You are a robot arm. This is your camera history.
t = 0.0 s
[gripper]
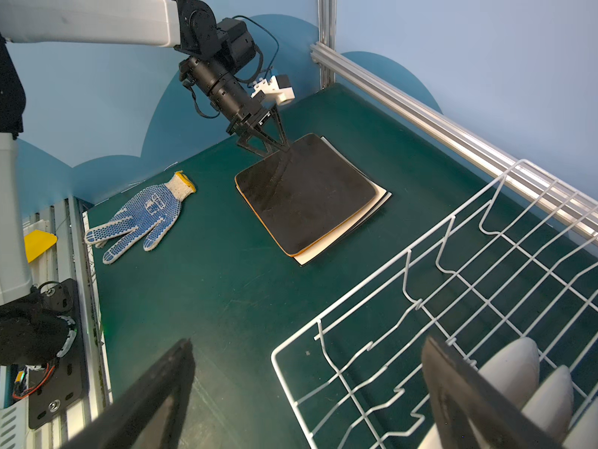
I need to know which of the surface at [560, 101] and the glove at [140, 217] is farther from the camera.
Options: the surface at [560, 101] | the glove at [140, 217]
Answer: the glove at [140, 217]
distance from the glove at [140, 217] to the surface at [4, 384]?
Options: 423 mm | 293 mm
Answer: 293 mm
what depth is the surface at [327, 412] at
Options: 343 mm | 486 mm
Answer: 343 mm
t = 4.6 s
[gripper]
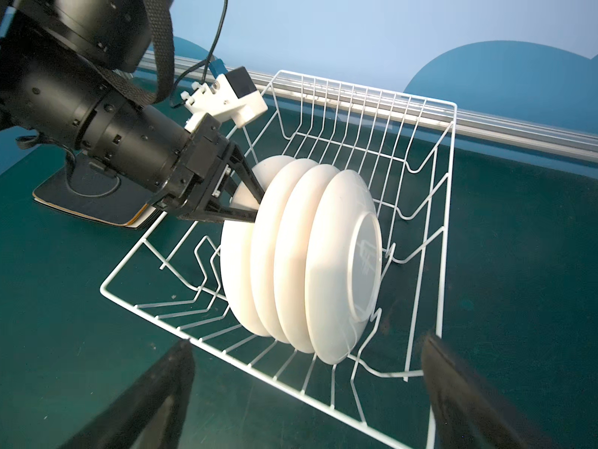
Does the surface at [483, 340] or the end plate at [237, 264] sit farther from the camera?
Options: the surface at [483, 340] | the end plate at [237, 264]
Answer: the surface at [483, 340]
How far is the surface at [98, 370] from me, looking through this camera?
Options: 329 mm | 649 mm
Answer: 329 mm
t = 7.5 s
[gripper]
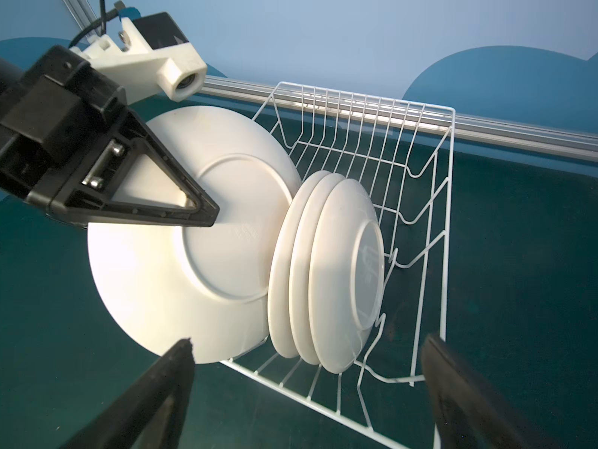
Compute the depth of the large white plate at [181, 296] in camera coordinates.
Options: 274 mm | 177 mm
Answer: 177 mm
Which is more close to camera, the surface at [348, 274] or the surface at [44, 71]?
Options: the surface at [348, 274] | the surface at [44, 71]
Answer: the surface at [44, 71]
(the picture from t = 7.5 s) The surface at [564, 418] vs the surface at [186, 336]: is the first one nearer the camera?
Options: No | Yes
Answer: No
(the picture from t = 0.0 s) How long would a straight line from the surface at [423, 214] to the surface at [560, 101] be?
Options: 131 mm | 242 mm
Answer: 242 mm
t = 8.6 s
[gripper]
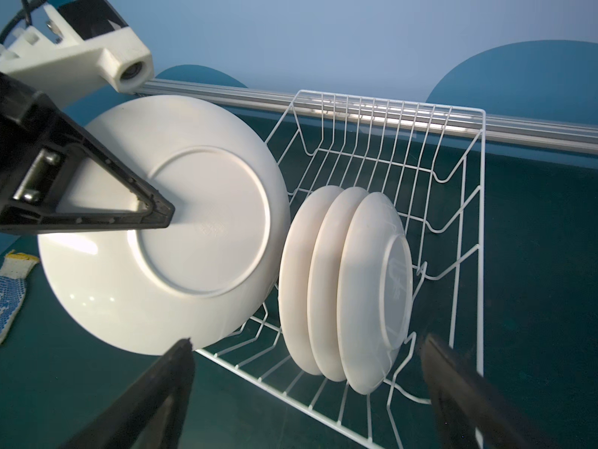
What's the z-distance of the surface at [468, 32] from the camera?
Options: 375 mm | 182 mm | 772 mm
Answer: 375 mm
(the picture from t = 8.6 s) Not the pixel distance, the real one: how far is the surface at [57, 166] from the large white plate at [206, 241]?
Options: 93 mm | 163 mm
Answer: 93 mm
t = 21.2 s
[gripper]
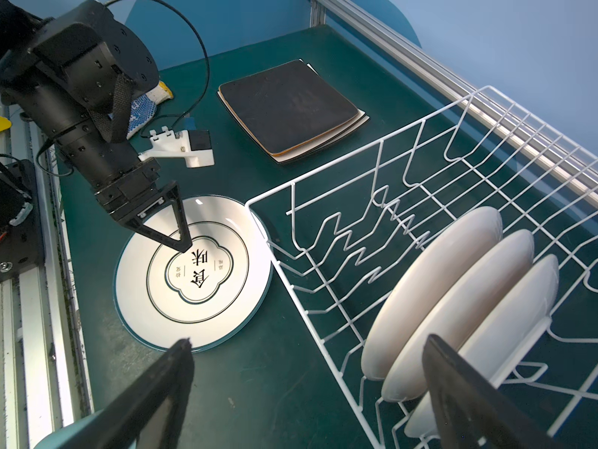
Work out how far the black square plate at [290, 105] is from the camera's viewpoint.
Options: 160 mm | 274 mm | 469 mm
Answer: 469 mm
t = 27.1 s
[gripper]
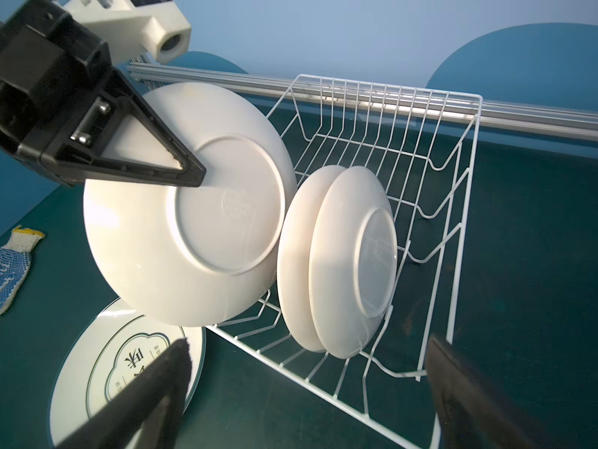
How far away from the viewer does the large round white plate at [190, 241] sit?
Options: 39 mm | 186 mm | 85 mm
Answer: 186 mm
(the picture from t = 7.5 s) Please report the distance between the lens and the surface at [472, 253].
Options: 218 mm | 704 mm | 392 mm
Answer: 392 mm
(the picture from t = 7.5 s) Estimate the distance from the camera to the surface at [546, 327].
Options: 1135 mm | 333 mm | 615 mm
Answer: 333 mm
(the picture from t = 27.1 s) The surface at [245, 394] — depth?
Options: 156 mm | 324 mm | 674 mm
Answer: 324 mm
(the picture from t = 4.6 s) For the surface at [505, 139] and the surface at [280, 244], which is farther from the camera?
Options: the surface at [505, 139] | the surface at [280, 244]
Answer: the surface at [505, 139]
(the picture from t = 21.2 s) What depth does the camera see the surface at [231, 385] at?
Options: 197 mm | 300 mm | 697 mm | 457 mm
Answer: 300 mm
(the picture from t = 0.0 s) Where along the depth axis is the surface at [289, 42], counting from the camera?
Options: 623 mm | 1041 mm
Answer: 623 mm
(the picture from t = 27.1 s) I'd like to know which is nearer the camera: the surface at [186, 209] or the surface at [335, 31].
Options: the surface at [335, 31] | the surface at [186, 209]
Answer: the surface at [186, 209]
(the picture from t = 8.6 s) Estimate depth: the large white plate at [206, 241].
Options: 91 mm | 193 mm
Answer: 193 mm
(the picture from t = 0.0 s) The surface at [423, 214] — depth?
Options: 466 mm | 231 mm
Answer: 466 mm
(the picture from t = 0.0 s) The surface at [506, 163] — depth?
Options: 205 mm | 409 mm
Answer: 409 mm
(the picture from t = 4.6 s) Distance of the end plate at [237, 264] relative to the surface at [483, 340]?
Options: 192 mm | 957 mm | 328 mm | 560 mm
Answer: 328 mm
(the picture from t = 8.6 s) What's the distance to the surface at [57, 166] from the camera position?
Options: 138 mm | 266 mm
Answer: 138 mm
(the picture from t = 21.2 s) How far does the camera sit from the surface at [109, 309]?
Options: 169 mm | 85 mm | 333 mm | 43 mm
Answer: 333 mm
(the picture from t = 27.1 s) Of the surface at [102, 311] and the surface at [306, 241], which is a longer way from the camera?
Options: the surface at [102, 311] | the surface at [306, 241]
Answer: the surface at [102, 311]
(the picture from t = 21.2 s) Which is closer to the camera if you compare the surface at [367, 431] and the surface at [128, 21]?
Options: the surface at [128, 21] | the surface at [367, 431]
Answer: the surface at [367, 431]
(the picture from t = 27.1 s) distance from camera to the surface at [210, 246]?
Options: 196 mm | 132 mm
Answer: 196 mm
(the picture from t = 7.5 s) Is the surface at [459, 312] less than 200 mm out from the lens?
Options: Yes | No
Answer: No
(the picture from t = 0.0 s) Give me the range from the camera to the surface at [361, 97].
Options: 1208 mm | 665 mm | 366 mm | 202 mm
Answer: 665 mm
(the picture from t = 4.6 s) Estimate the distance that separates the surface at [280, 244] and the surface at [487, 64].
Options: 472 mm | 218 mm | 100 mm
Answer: 472 mm
